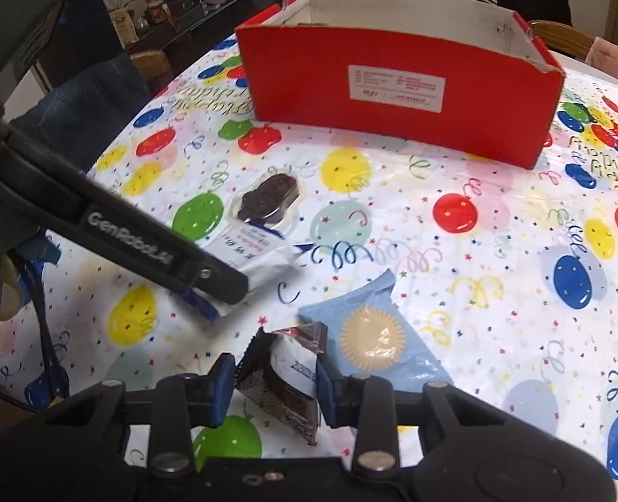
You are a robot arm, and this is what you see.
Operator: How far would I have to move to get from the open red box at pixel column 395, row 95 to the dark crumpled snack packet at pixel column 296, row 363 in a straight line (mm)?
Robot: 243
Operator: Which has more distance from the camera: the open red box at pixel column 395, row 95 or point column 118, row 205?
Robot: open red box at pixel column 395, row 95
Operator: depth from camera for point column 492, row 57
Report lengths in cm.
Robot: 20.8
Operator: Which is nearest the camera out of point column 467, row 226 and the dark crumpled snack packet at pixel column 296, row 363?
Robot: dark crumpled snack packet at pixel column 296, row 363
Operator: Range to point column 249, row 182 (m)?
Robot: 0.291
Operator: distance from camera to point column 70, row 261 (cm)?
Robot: 26.1
